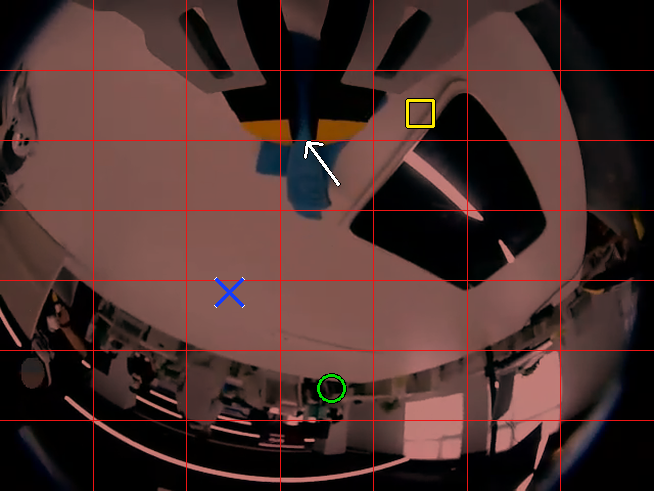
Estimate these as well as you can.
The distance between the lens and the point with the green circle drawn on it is 362 centimeters.
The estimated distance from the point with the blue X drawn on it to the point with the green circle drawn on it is 444 centimeters.
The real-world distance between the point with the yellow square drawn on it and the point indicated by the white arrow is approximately 8 centimeters.
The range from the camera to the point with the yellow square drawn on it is 11 centimeters.
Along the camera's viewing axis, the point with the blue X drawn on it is 32 centimeters out.
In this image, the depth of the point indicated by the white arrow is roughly 10 centimeters.
